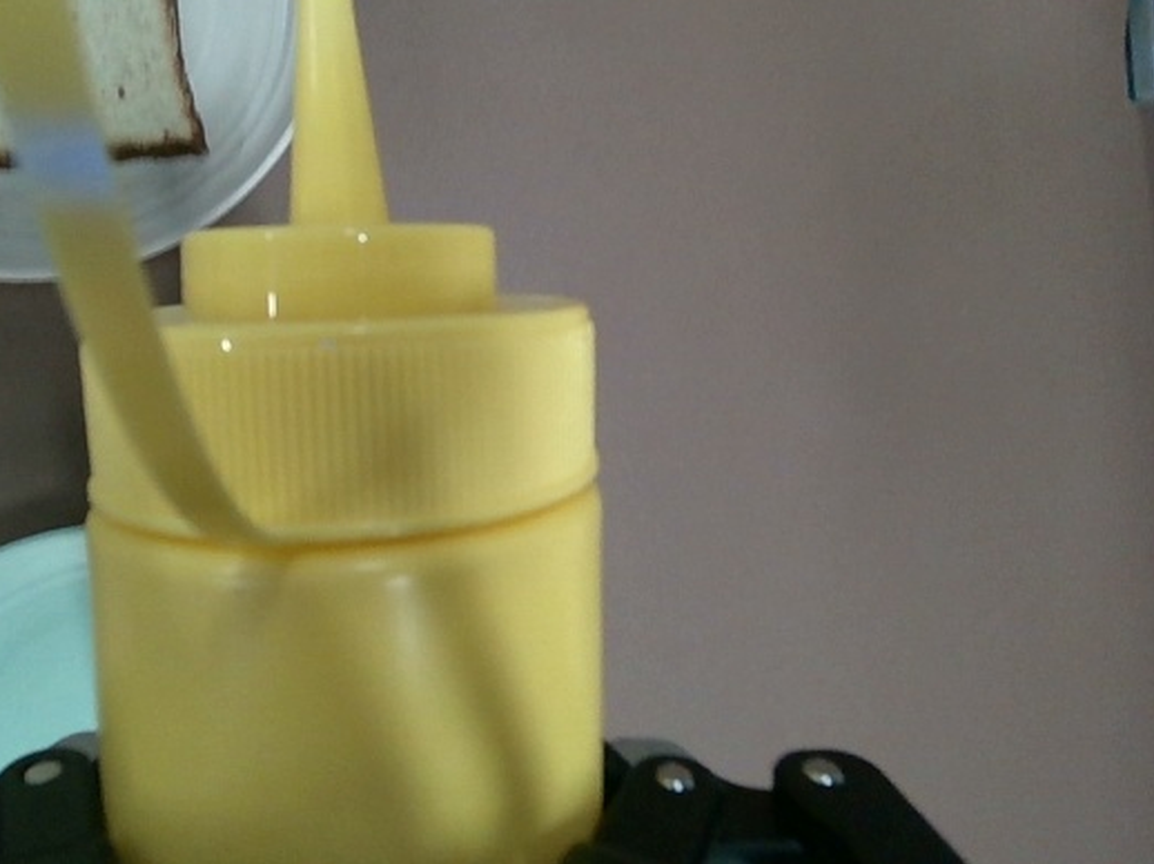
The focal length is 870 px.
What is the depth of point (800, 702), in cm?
36.6
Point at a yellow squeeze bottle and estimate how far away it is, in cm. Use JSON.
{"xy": [350, 695], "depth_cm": 8.1}
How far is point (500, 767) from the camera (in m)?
0.089
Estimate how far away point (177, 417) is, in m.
0.075
